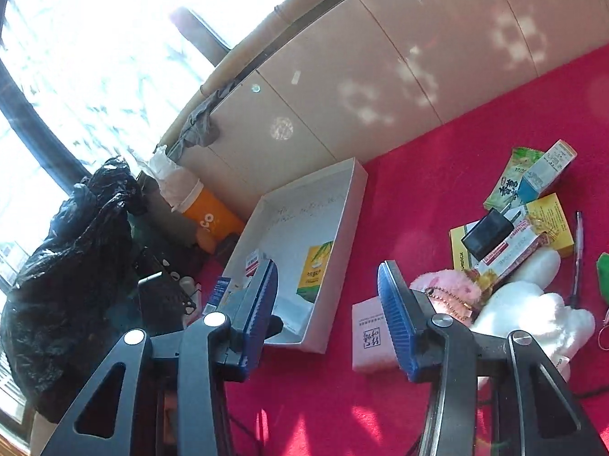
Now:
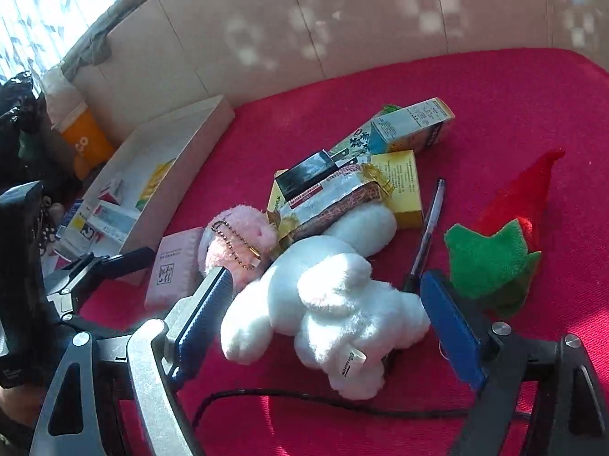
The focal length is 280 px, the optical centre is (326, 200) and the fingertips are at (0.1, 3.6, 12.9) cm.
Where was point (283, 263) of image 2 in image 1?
[498, 310]
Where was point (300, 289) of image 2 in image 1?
[521, 326]
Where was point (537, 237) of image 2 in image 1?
out of view
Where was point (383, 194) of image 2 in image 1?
[550, 239]
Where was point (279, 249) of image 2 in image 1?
[483, 299]
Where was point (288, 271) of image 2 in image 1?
[507, 316]
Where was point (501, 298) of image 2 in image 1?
out of view
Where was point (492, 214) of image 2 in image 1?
out of view
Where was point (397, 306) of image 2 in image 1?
[580, 321]
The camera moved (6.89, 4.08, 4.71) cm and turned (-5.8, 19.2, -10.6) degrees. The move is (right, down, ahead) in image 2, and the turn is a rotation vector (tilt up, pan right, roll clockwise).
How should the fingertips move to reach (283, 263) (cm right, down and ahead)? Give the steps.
Same point in image 1: (498, 310)
Lens distortion: too large to triangulate
Estimated depth ≈ 14.7 cm
Right of the camera = (x - centre x) × depth / focal length = (283 - 326) × 14.7 / 280 = -2.3 cm
Down from the camera = (y - centre y) × depth / focal length = (263 - 200) × 14.7 / 280 = 3.3 cm
Offset = (right, down, depth) - fingertips = (-2.3, 3.3, 14.7) - (0.1, 3.6, 12.9) = (-2.4, -0.3, 1.8) cm
Between the fingers? no
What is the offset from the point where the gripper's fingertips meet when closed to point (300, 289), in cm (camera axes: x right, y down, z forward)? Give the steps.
Same point in image 1: (521, 326)
Lens distortion: too large to triangulate
Estimated depth ≈ 12.0 cm
Right of the camera ≈ -1.1 cm
Down from the camera ≈ 4.0 cm
Offset = (right, down, depth) - fingertips = (-1.1, 4.0, 12.0) - (0.1, 3.6, 12.9) = (-1.2, 0.4, -0.9) cm
Between the fingers? yes
